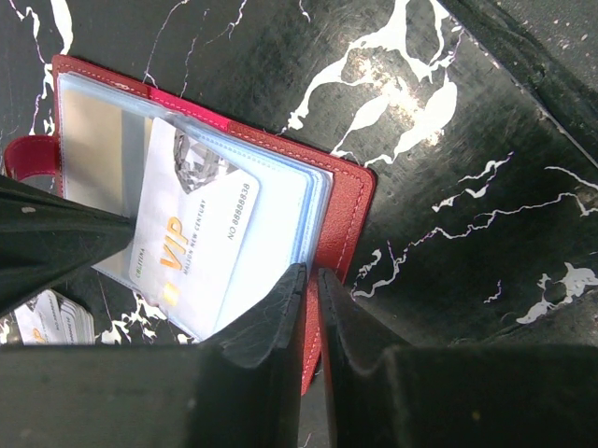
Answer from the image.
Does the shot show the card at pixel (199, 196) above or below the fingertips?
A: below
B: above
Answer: B
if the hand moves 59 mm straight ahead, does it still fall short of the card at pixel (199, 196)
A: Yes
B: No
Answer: B
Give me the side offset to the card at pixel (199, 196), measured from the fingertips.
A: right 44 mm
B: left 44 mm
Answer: B
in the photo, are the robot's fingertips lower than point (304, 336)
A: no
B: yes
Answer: A
